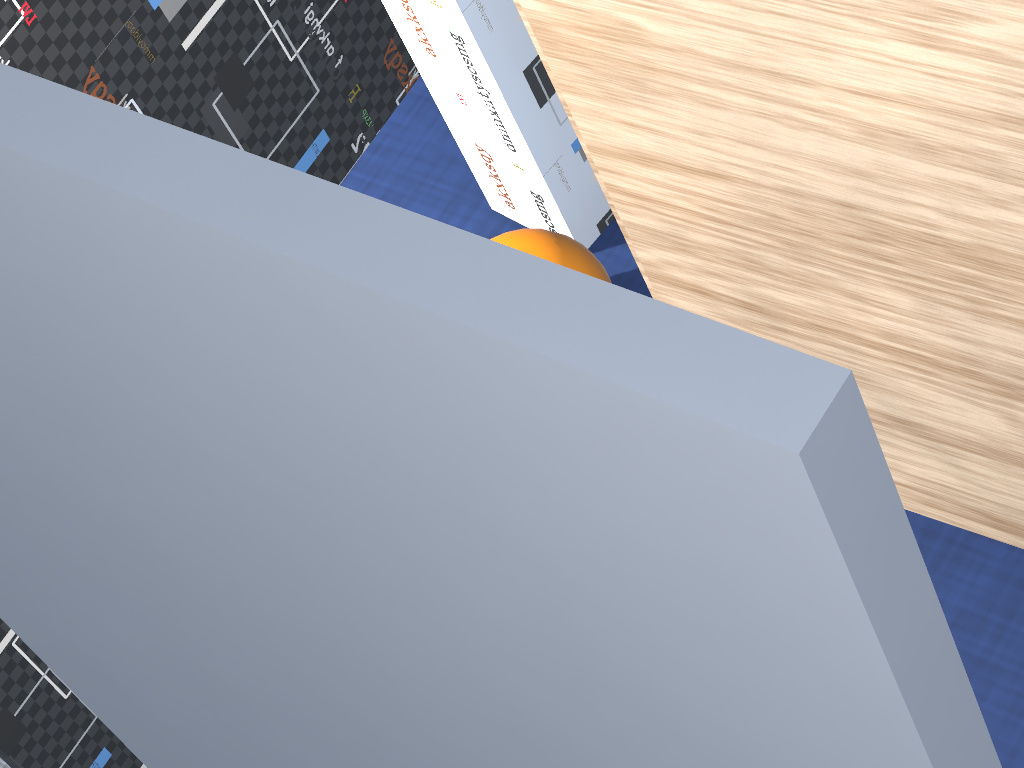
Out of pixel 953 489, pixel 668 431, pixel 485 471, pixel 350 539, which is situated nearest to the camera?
pixel 668 431

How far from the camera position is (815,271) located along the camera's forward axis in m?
0.894

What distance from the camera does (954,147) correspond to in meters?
0.781

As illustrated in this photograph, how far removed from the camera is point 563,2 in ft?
2.725

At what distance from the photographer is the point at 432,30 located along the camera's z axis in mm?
1052

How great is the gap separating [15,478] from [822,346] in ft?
0.961

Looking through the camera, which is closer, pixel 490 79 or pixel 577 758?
pixel 577 758

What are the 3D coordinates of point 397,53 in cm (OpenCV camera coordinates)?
(-7.2, -20.9, 162.7)

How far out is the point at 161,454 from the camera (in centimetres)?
74.3

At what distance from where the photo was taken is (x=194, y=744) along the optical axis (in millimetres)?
1125

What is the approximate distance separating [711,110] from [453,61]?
24.6 cm

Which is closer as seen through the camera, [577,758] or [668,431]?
[668,431]

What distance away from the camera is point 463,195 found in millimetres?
1188

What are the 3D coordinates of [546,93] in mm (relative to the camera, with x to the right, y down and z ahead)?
(14, -122, 1077)

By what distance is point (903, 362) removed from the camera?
91.6cm

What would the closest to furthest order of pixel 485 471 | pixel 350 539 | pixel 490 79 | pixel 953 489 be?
1. pixel 485 471
2. pixel 350 539
3. pixel 953 489
4. pixel 490 79

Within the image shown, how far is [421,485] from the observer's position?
2.052ft

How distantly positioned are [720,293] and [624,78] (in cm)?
12.4

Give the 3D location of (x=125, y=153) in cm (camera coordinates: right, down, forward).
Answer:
(-8.7, -5.2, 57.9)

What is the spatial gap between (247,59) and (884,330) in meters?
0.696

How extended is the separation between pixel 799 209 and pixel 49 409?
10.26 inches

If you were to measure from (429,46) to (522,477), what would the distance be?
518 mm
